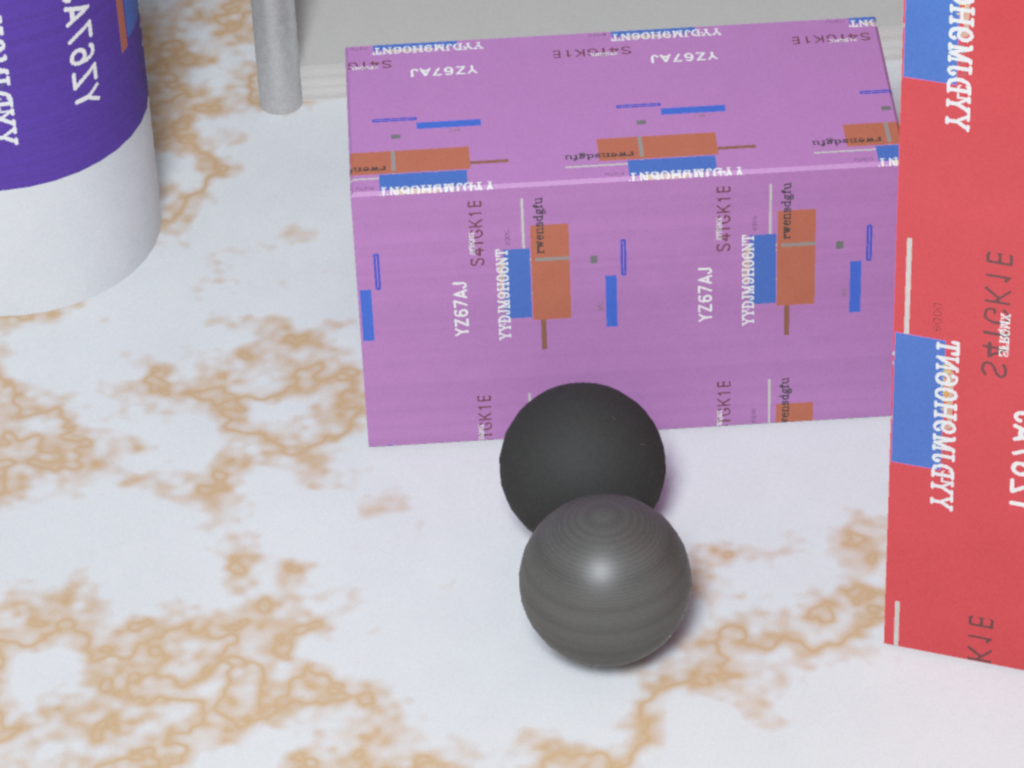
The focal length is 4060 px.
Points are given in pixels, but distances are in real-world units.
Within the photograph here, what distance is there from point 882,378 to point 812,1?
171 millimetres

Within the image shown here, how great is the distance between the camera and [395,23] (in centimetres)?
113.6

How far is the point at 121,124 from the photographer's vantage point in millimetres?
1042

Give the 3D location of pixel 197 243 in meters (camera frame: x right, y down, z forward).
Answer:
(-0.083, -0.037, 1.078)

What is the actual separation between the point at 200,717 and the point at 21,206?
16.7 centimetres

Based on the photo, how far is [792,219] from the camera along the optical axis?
3.186ft

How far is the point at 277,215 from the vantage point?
108.7 cm

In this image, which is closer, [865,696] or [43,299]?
[865,696]

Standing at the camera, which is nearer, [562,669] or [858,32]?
[562,669]

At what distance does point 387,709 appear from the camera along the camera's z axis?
3.066ft

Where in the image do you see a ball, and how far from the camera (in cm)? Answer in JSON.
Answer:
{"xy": [579, 451], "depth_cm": 95.0}

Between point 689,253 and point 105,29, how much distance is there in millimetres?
162

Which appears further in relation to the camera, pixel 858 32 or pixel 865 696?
pixel 858 32

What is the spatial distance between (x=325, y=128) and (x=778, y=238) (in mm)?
187

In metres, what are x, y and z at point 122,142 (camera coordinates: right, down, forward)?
(-0.100, -0.062, 1.045)

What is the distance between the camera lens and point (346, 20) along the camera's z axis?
1.14 metres

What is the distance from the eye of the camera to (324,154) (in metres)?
1.11

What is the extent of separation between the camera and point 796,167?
96.2cm
